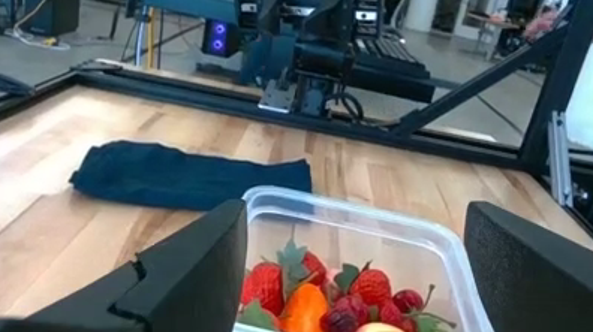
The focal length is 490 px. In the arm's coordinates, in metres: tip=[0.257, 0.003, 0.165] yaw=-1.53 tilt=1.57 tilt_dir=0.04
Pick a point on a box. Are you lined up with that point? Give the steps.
Box: at (351, 234)
Where the gripper would land, going straight down: below the picture
Gap right in the picture: about 0.049 m
Gap up in the picture: about 0.249 m
Picture right, in the arm's axes = (cos(yaw), sin(yaw)) = (cos(-1.53), sin(-1.53)) = (0.041, -0.999)
Picture up, in the arm's axes = (-sin(yaw), cos(yaw)) = (0.999, 0.041)
Move = gap right * picture right + gap up * picture up = 0.049 * (0.041, -0.999) + 0.249 * (0.999, 0.041) = (0.251, -0.039) m
Goal = tip + move = (0.257, 0.003) + (0.251, -0.039) = (0.508, -0.036) m
Distance to move = sqrt(0.251^2 + (-0.039)^2) = 0.254 m
Lined up (within 0.02 m)? 0.254 >= 0.02, so no
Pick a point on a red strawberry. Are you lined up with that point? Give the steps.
Red strawberry: at (372, 283)
Where the gripper would land, going straight down: below the picture
Gap right in the picture: about 0.060 m
Gap up in the picture: about 0.186 m
Picture right, in the arm's axes = (cos(yaw), sin(yaw)) = (cos(-1.53), sin(-1.53)) = (0.041, -0.999)
Picture up, in the arm's axes = (-sin(yaw), cos(yaw)) = (0.999, 0.041)
Move = gap right * picture right + gap up * picture up = 0.060 * (0.041, -0.999) + 0.186 * (0.999, 0.041) = (0.188, -0.052) m
Goal = tip + move = (0.257, 0.003) + (0.188, -0.052) = (0.445, -0.049) m
Distance to move = sqrt(0.188^2 + (-0.052)^2) = 0.195 m
Lined up (within 0.02 m)? 0.195 >= 0.02, so no
